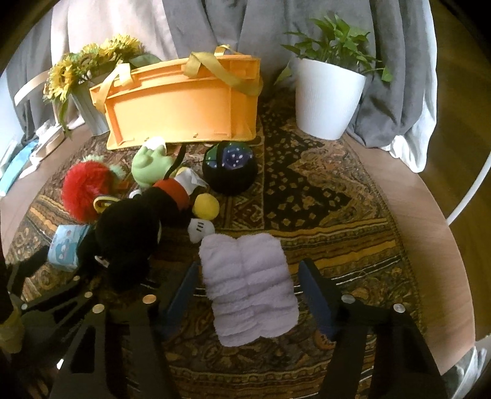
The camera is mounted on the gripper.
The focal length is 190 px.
Input: Would you mind estimating how wide the dark ball seen at x=230, y=168 is? Use m.
Output: 0.060 m.
Input: What's the depth of the folded lavender towel seen at x=248, y=285 in this frame? Use m.
Output: 0.105 m.
Input: Need the closer of the dark ball seen at x=230, y=168 and the white plant pot seen at x=328, y=101 to the camera.
Output: The dark ball.
